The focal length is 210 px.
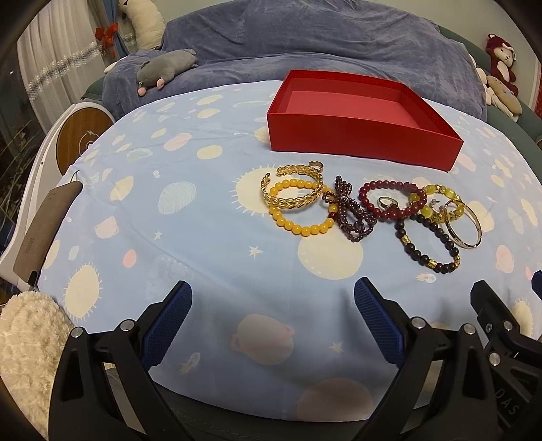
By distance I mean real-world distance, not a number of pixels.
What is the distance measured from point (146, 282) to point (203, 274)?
0.177 ft

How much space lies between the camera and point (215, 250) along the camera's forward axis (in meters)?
0.160

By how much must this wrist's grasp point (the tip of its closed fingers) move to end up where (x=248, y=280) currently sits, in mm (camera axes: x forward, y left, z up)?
(12, 16, -8)

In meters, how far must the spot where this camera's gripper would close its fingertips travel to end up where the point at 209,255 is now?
0.056

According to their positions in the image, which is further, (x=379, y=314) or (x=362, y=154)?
(x=362, y=154)

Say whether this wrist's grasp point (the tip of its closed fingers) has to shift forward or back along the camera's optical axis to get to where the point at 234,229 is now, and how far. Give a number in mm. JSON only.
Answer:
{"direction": "forward", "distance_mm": 41}

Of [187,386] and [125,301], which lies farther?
[125,301]

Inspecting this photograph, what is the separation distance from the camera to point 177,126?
12.75 inches

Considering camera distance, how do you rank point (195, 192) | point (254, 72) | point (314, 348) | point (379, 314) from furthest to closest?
point (254, 72), point (195, 192), point (314, 348), point (379, 314)

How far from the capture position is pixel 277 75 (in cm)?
74.5

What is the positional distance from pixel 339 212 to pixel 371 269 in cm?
5.2

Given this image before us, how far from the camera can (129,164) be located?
0.266 m

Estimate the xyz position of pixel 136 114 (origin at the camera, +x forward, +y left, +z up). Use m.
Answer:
(0.454, 0.392, 0.307)

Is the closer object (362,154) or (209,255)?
(209,255)

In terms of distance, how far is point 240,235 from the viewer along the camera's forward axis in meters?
0.167

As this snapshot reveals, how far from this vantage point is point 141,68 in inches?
29.35

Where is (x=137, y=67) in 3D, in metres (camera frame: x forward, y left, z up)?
(0.795, 0.798, 0.910)

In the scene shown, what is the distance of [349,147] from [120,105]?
1.289 metres

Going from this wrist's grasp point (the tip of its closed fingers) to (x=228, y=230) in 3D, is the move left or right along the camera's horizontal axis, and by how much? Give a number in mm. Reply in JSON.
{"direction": "left", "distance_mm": 35}

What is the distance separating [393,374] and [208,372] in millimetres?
118

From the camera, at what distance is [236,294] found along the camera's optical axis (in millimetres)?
136

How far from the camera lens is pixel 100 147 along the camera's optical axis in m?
0.357

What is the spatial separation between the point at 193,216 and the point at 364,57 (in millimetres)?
1304

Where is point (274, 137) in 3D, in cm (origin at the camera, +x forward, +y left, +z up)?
(22.0, -0.3, 9.2)

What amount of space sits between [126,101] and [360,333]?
1351 mm

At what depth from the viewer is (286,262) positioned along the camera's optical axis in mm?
150

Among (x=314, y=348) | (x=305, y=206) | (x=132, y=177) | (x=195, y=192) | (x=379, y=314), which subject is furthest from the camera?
(x=132, y=177)
